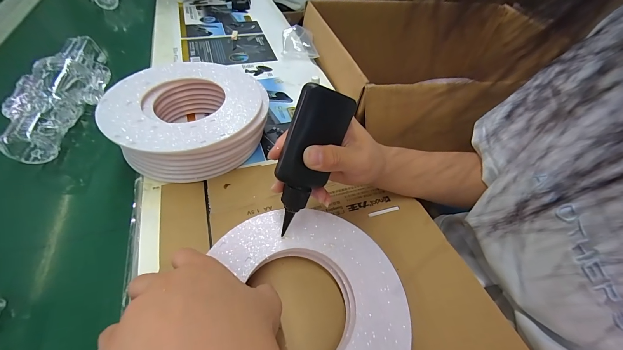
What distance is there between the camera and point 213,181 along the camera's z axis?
349 millimetres

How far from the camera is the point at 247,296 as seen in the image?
0.170 metres

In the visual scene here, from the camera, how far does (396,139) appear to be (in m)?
0.492

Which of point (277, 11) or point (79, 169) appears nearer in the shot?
point (79, 169)

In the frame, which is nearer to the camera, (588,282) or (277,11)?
(588,282)

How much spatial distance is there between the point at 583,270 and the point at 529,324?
9.5 centimetres

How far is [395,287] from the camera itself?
0.248 metres

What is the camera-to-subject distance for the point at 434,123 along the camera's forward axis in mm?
485

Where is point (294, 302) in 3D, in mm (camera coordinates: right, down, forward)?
(-17, 125, 258)

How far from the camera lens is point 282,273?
275mm

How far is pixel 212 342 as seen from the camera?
5.21 inches

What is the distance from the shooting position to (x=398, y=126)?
0.481 metres

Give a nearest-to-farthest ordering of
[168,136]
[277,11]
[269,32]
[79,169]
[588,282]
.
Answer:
[588,282] < [168,136] < [79,169] < [269,32] < [277,11]

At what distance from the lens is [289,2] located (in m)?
1.221

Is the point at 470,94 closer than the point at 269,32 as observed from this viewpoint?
Yes

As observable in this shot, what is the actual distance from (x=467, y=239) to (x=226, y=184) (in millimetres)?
358

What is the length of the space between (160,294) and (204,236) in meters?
0.149

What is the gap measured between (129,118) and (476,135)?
0.477 meters

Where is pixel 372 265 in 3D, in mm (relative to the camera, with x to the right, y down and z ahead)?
(60, 90, 260)

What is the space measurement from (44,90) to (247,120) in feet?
0.980

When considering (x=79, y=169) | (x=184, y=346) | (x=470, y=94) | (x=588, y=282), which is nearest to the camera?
(x=184, y=346)

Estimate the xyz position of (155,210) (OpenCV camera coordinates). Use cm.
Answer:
(-18.3, 4.2, 31.0)

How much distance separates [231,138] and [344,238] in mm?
173
